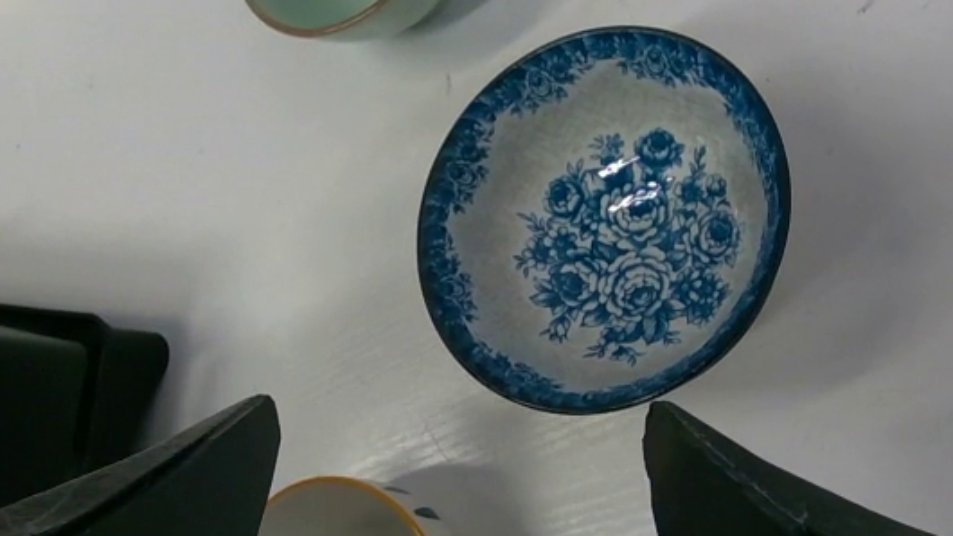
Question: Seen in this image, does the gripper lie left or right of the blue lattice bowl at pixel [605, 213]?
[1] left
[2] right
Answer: [1]

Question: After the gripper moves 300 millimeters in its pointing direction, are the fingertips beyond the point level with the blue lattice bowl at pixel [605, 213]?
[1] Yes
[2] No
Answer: [1]

